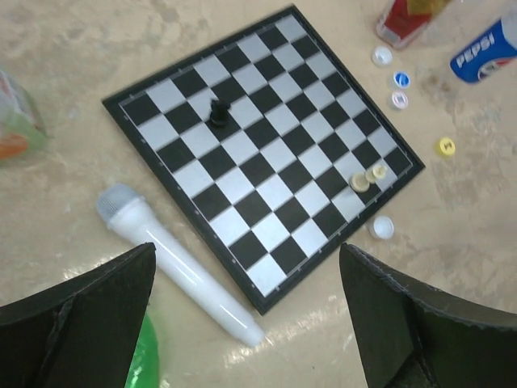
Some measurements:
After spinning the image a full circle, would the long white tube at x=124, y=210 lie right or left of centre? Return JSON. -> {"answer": "left"}
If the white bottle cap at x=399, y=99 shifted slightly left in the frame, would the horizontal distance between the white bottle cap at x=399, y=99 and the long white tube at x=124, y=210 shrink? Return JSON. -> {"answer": "yes"}
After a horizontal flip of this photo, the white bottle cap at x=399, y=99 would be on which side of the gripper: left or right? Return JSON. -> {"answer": "left"}
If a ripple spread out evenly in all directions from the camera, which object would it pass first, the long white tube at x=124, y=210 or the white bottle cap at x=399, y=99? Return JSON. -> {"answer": "the long white tube"}
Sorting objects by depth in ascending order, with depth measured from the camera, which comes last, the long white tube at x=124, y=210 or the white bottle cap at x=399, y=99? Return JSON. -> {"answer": "the white bottle cap"}
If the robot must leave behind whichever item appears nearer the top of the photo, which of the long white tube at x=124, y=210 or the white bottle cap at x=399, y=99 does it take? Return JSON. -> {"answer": "the long white tube"}
